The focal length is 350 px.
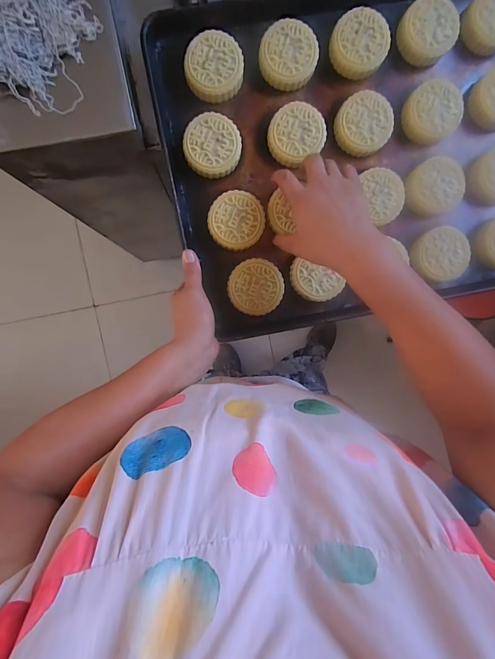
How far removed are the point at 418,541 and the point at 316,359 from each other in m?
0.992

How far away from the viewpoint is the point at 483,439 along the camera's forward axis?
0.921ft

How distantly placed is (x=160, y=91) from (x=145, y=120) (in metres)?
0.039

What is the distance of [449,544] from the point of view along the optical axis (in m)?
0.198

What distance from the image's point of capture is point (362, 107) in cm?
43.9

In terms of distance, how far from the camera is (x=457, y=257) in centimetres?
46.2

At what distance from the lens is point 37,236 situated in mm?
1444

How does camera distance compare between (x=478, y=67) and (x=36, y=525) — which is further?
(x=478, y=67)

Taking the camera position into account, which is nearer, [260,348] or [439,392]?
[439,392]

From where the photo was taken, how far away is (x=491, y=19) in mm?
438

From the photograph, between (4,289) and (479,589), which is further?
(4,289)

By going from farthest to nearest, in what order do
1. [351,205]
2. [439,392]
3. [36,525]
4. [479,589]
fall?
[351,205] > [439,392] > [36,525] > [479,589]

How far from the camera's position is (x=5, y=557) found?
200mm

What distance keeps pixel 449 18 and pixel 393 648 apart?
2.022 ft

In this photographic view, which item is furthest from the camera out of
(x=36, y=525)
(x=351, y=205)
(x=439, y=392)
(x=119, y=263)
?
(x=119, y=263)

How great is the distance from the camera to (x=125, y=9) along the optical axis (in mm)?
443

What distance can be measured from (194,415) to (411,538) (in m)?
0.165

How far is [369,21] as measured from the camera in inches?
16.79

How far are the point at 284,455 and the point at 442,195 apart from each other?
1.306ft

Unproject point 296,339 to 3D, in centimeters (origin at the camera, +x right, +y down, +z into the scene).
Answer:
(18.3, 3.8, 132.1)

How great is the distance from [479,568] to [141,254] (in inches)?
39.08

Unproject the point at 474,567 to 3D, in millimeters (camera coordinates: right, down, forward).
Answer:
(120, 126, 186)

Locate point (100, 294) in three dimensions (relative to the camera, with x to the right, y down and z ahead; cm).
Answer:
(-52.9, -12.8, 127.3)
